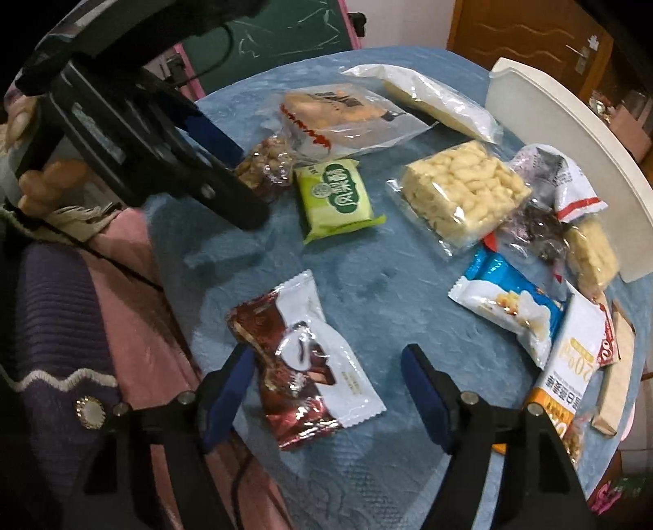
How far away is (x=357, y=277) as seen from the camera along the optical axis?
0.466 feet

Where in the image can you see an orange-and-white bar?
(571, 367)

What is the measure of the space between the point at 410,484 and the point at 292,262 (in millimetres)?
147

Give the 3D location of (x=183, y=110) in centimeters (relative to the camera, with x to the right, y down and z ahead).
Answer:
(-10.5, -12.5, 12.8)

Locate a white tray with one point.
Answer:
(571, 143)

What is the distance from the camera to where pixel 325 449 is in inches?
4.21

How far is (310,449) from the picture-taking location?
0.351ft

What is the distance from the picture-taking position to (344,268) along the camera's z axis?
14.4cm

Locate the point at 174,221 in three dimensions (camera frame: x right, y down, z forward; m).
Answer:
(-0.117, -0.045, 0.163)

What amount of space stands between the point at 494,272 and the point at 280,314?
0.130 meters

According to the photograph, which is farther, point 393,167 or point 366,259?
point 393,167

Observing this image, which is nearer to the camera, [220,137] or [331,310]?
[331,310]

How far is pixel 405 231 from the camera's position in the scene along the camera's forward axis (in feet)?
0.501

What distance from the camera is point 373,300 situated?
0.448 feet

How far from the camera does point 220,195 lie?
10.0 cm

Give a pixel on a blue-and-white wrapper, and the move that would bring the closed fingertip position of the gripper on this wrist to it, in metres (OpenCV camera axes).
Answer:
[510,310], offset (0.104, -0.020, -0.016)

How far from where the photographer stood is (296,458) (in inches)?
4.15

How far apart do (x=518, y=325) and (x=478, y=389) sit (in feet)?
0.142

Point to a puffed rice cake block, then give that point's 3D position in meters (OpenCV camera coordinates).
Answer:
(461,192), at (0.083, -0.055, 0.131)

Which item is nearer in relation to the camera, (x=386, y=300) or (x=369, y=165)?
(x=386, y=300)

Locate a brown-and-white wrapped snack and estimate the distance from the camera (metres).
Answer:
(302, 359), 0.114 metres

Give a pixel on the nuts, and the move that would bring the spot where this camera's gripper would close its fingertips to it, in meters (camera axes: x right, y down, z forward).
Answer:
(265, 163), offset (-0.040, -0.111, 0.013)

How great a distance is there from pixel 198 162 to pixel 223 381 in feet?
0.289
